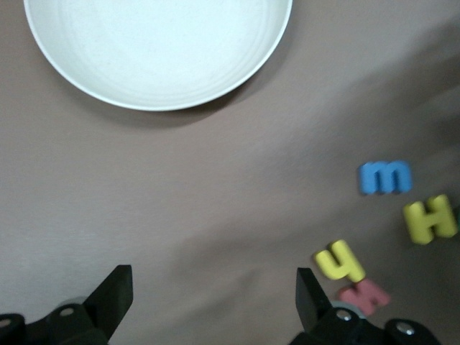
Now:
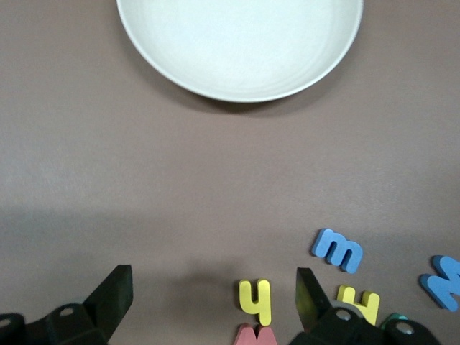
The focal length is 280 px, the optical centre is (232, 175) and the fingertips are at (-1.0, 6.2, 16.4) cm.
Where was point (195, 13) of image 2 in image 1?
[130, 35]
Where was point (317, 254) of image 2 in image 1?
[366, 191]
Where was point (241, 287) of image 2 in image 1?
[318, 260]
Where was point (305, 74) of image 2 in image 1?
[264, 35]
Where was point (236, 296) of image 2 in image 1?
[319, 270]
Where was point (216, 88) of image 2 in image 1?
[191, 94]
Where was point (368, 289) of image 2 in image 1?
[431, 195]
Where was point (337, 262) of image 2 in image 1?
[390, 188]
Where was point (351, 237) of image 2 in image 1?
[390, 158]
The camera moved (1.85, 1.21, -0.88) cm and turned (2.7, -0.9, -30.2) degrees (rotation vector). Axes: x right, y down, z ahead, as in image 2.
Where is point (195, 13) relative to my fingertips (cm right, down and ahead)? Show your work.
Match in image 1: (130, 35)
Lens distortion: small
Corrected for the turn = (130, 35) rotated by (-2.7, 0.9, 30.2) degrees = (216, 21)
Disparity in x = 216 - 195 = 21 px
Pixels from centre = 216 - 232 = -16 px
Depth = (focal length * move right - pixels from centre * move ahead) / disparity = (280 * 1.85 - (-16) * (-0.88)) / 21 = (518 - 14.08) / 21 = 503.92 / 21 = 24.0 cm
Right of the camera ~ -3.2 cm
Down from the camera ~ -14.1 cm
Offset = (right, down, depth) - fingertips = (-3.2, -14.1, 24.0) - (-1.0, 6.2, 16.4) = (-2.2, -20.3, 7.6) cm
Would the fingertips close on that exact spot? no
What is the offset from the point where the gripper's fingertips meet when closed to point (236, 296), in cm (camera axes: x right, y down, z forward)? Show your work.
Match in image 1: (319, 270)
Lens distortion: small
Corrected for the turn = (319, 270) rotated by (-2.7, 0.9, 30.2) degrees = (261, 318)
Disparity in x = 261 - 236 = 25 px
Pixels from centre = 261 - 232 = 29 px
Depth = (focal length * move right - pixels from centre * move ahead) / disparity = (280 * 1.85 - 29 * (-0.88)) / 25 = (518 - (-25.52)) / 25 = 543.52 / 25 = 21.7 cm
Right of the camera = (x - centre x) * depth / focal length = (236 - 232) * 21.7 / 280 = 0.3 cm
Down from the camera = (y - centre y) * depth / focal length = (296 - 175) * 21.7 / 280 = 9.4 cm
Offset = (right, down, depth) - fingertips = (0.3, 9.4, 21.7) - (-1.0, 6.2, 16.4) = (1.3, 3.2, 5.3) cm
Would the fingertips close on that exact spot? no
